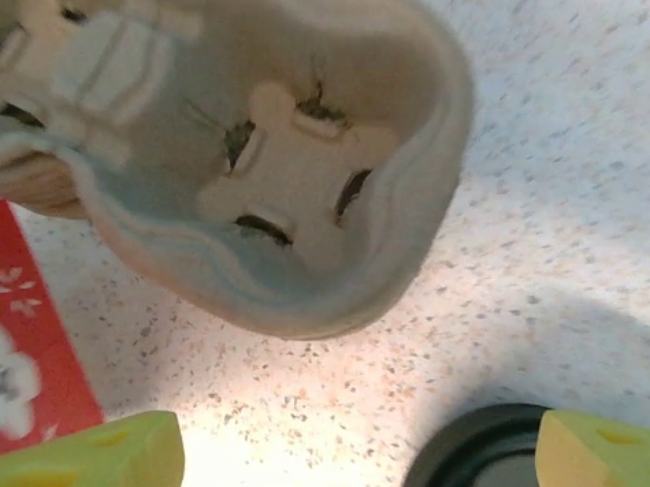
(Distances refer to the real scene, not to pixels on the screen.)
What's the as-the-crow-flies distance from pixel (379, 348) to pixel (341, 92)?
Approx. 0.109 metres.

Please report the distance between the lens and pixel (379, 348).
Approx. 0.228 metres.

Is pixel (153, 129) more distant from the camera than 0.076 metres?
Yes.

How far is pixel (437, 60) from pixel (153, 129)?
Approx. 0.088 metres.

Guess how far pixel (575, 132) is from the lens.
Approx. 0.232 metres.

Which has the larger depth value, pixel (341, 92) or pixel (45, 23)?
Pixel (45, 23).

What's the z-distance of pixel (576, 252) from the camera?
Approx. 0.222 metres.

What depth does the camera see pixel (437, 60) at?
Approx. 0.145 metres.

